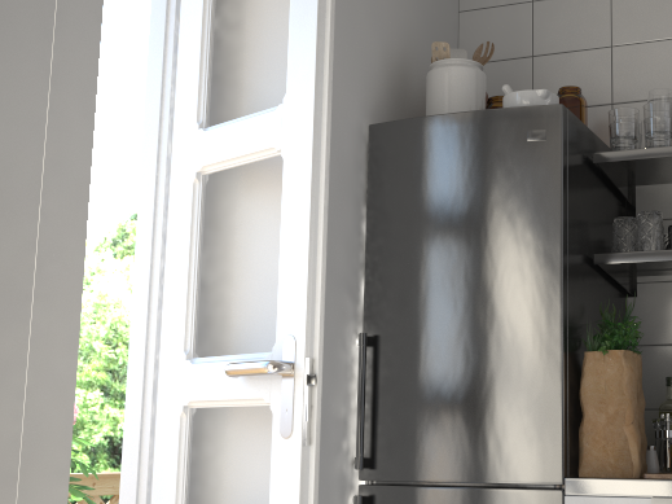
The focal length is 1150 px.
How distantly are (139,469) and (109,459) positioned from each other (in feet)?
30.7

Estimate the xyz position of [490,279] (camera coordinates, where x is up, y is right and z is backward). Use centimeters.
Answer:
(-7, 40, -295)

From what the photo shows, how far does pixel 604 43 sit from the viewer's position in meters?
3.63

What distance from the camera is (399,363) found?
3.05m

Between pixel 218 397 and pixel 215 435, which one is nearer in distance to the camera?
pixel 218 397

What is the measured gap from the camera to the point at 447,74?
10.7 feet

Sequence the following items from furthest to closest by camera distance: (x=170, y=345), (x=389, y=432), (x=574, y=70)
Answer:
1. (x=574, y=70)
2. (x=389, y=432)
3. (x=170, y=345)

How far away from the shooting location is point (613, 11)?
143 inches

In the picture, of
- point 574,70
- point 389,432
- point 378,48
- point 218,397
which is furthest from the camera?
point 574,70

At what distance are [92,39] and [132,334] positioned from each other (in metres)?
1.56

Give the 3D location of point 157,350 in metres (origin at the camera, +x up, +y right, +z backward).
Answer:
(-0.24, -0.44, -2.91)

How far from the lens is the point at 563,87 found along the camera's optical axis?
3.43 metres

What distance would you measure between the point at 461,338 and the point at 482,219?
0.32m

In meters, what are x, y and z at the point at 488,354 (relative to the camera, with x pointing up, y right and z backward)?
(-0.26, 0.39, -2.92)

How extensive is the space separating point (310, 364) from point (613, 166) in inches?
50.1

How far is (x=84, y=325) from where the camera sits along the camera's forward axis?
39.5 ft

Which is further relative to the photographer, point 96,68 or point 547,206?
point 547,206

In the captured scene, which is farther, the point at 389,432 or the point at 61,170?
the point at 389,432

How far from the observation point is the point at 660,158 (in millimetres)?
3163

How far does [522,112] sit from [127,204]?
974 cm

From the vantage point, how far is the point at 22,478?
1.31 meters

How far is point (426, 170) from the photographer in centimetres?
310

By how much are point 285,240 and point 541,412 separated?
2.65 ft
